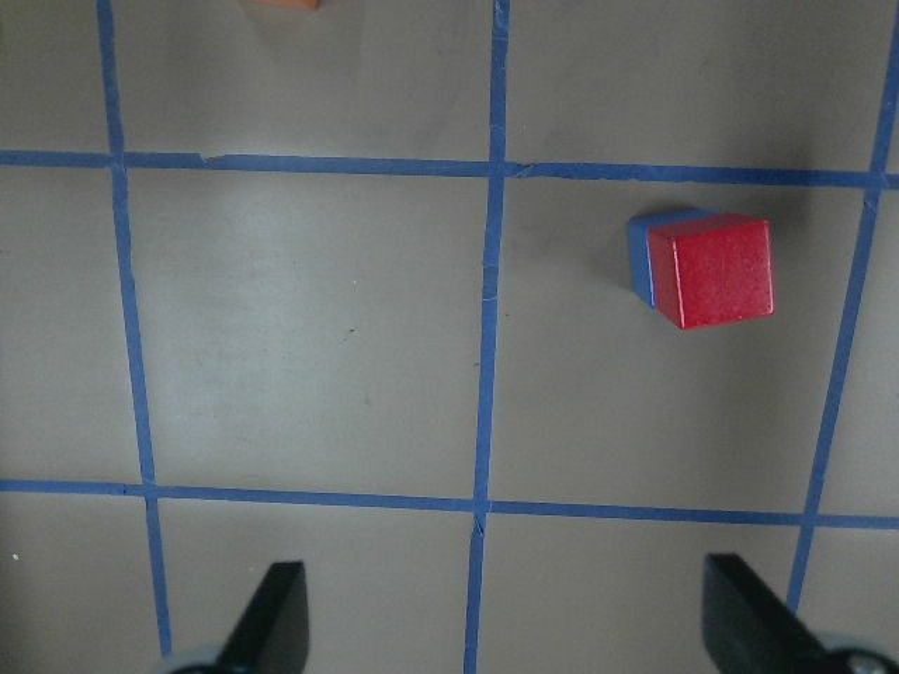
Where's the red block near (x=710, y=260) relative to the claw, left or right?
right

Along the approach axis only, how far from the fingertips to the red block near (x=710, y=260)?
0.181 m

